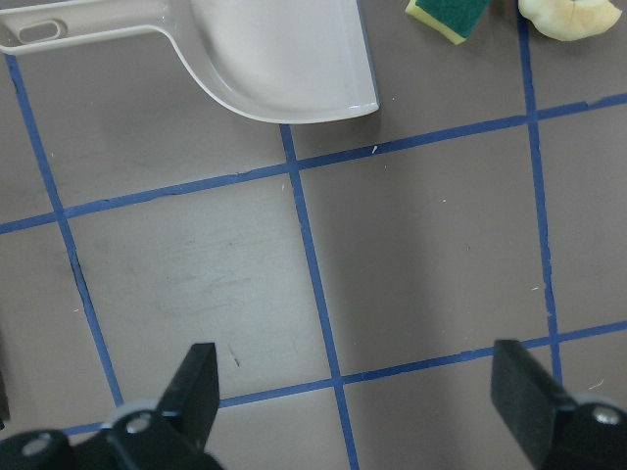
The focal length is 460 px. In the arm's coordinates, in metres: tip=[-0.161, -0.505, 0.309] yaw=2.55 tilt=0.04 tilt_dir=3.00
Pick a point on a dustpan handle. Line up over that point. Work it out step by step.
Dustpan handle: at (81, 22)
Going straight down, the gripper lands at: (329, 214)
Offset right in the image ≈ -0.191 m
Offset up in the image ≈ 0.166 m
Image right, in the arm's axes = (cos(yaw), sin(yaw)) = (cos(2.55), sin(2.55)) = (-0.830, 0.558)
Image up, in the arm's axes = (-sin(yaw), cos(yaw)) = (-0.558, -0.830)
Move = offset right * image right + offset up * image up = -0.191 * (-0.830, 0.558) + 0.166 * (-0.558, -0.830) = (0.066, -0.244) m
Target = tip + move = (-0.161, -0.505) + (0.066, -0.244) = (-0.095, -0.749) m
Distance to move = sqrt(0.066^2 + (-0.244)^2) = 0.253 m
Lined up before moving (within 0.02 m)? 0.253 >= 0.02, so no
